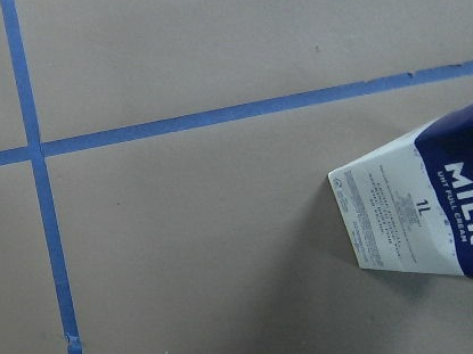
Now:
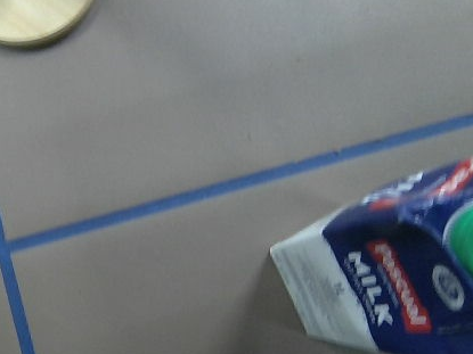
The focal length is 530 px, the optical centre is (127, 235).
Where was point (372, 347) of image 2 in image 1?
[454, 271]
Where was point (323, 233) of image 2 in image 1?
[415, 143]
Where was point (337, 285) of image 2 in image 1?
[422, 203]
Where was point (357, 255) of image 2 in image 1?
[457, 167]
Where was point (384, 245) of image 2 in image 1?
out of view
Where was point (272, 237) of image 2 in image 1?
[332, 162]
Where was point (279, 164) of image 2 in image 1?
[347, 82]
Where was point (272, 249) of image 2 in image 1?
[332, 174]
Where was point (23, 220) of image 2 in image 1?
[61, 121]
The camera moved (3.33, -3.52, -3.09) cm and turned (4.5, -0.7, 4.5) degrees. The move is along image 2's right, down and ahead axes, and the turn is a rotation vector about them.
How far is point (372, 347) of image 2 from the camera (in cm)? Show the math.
In image 1: (454, 271)
Lens distortion: small
Without the rotation = (454, 271) rotated by (-4.5, 0.7, -4.5) degrees = (469, 287)
Shift in x = 469 - 372 = 97 px
Pixels from centre = 469 - 127 = 342 px
Depth = (focal length * move right - pixels from centre * move ahead) / shift = (530 * 3.33 - 342 * (-3.09)) / 97 = (1764.9 - (-1056.78)) / 97 = 2821.68 / 97 = 29.1 cm
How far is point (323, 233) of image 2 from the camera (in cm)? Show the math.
In image 1: (415, 143)
Lens distortion: small
Without the rotation = (415, 143) rotated by (-4.5, 0.7, -4.5) degrees = (413, 163)
Shift in x = 413 - 323 = 90 px
Pixels from centre = 413 - 127 = 286 px
Depth = (focal length * move right - pixels from centre * move ahead) / shift = (530 * 3.33 - 286 * (-3.09)) / 90 = (1764.9 - (-883.74)) / 90 = 2648.64 / 90 = 29.4 cm
